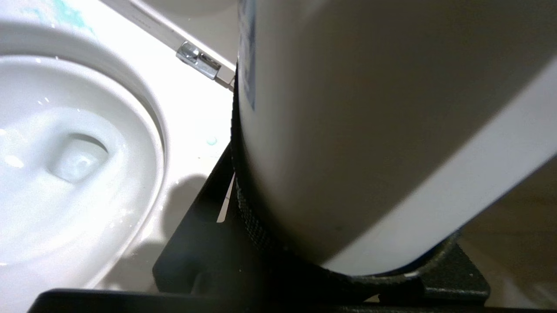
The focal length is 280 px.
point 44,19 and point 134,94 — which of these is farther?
point 134,94

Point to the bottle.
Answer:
(370, 130)

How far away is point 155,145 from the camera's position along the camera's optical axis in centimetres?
39.8

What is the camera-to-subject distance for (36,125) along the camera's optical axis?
411 millimetres

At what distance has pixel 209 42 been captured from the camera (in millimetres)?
338

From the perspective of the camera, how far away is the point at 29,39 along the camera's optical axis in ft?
1.066

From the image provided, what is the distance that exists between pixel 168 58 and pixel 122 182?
7.96 inches

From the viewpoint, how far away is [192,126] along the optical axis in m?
0.360

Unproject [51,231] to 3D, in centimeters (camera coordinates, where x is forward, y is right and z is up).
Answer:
(38.8, -32.1, -10.6)

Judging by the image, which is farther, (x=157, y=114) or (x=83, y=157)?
(x=83, y=157)

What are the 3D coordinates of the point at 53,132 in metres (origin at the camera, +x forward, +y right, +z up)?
(0.432, -0.354, 0.036)

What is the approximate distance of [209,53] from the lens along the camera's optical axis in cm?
35.1

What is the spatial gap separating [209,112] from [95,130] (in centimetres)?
22.4

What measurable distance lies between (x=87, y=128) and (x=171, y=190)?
238 millimetres

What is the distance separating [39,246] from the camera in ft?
1.222

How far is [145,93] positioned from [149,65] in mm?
35

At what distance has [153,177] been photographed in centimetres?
39.0
